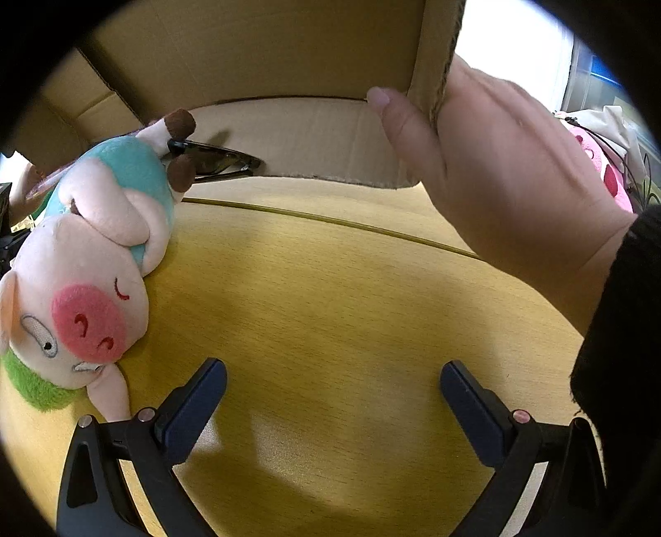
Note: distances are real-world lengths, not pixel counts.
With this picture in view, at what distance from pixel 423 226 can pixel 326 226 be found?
72 mm

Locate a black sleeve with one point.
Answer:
[620, 331]

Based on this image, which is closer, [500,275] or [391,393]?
[391,393]

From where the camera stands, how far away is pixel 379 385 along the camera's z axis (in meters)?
0.113

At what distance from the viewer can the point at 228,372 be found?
116 mm

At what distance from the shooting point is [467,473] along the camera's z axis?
8.3cm

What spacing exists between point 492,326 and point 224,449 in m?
0.160

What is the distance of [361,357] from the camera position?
122 millimetres

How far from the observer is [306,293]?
0.474ft

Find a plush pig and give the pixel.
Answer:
(91, 264)

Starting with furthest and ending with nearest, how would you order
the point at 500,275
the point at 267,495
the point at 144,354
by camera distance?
the point at 500,275 → the point at 144,354 → the point at 267,495

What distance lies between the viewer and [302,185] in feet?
0.661

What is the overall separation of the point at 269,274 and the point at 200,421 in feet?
0.316

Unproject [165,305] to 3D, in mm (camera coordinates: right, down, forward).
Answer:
(-109, 12, 140)

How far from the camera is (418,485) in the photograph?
8.3 centimetres

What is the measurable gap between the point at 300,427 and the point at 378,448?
3.6 centimetres

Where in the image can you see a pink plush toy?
(603,165)

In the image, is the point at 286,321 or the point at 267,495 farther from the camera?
the point at 286,321

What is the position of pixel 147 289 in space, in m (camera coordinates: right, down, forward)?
(-0.132, 0.003, 0.147)

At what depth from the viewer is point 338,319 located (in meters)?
0.134
